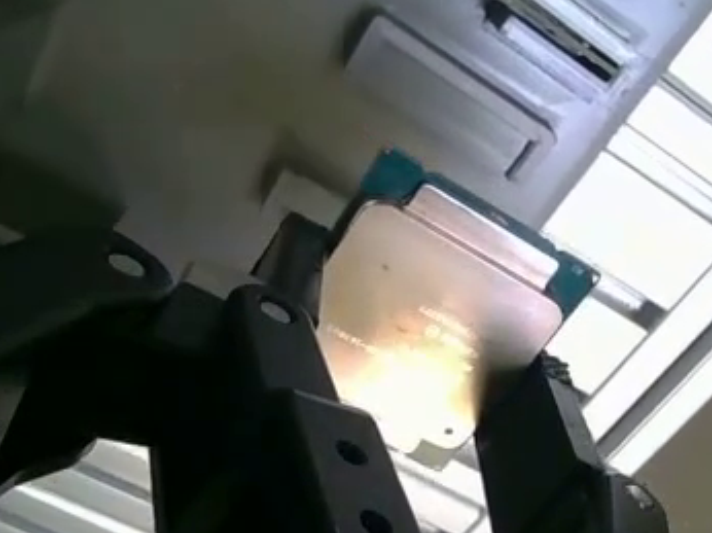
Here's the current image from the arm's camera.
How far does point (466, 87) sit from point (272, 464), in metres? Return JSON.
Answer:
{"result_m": 0.155}
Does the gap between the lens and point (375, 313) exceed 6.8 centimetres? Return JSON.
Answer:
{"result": true}
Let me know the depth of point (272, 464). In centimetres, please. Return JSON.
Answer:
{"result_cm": 8.4}
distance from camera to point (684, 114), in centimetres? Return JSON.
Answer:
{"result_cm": 23.5}
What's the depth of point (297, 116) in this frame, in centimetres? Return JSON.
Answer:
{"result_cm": 23.1}
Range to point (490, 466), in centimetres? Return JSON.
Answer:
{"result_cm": 14.1}
